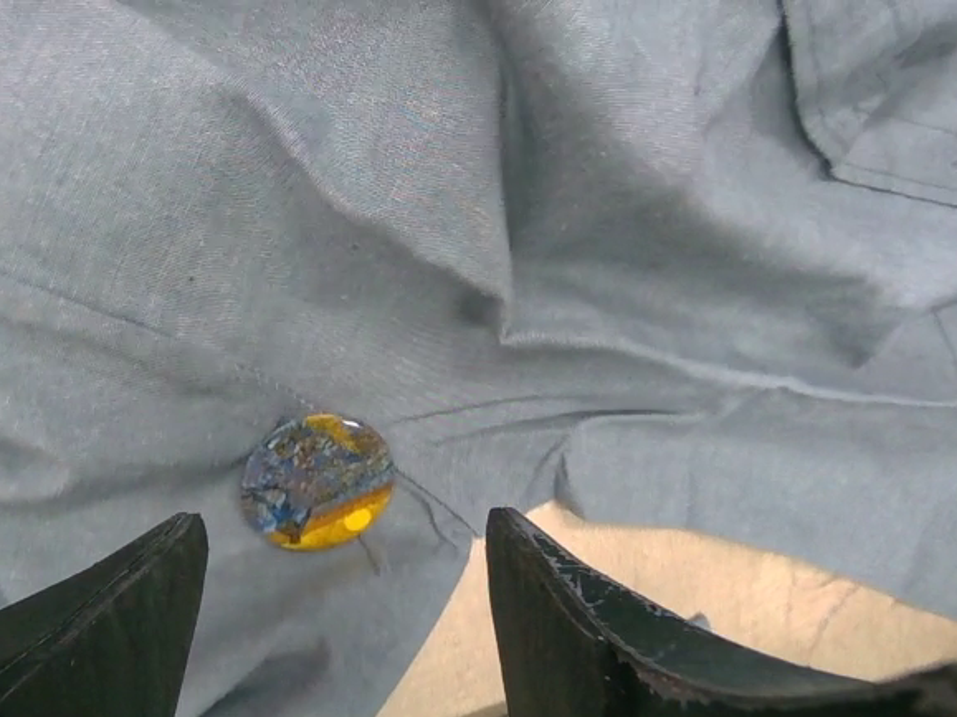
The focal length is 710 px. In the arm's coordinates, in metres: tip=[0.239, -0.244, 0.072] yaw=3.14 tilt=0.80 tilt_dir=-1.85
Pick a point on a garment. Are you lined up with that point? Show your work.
Garment: at (643, 246)
Where the gripper would land if lowered straight down: (306, 481)
Offset right in the image ~ 0.081 m
Offset up in the image ~ 0.063 m
Image right, in the arm's axes = (cos(yaw), sin(yaw)) = (cos(3.14), sin(3.14)) = (-1.000, 0.002)
Image up, in the arm's axes = (-sin(yaw), cos(yaw)) = (-0.002, -1.000)
Move = offset right * image right + offset up * image up = 0.081 * (-1.000, 0.002) + 0.063 * (-0.002, -1.000) = (-0.081, -0.063) m
Target = tip + move = (0.239, -0.244) + (-0.081, -0.063) = (0.158, -0.307) m
Distance to move = sqrt((-0.081)**2 + (-0.063)**2) = 0.103 m
Lined up (within 0.02 m)? 0.103 >= 0.02, so no
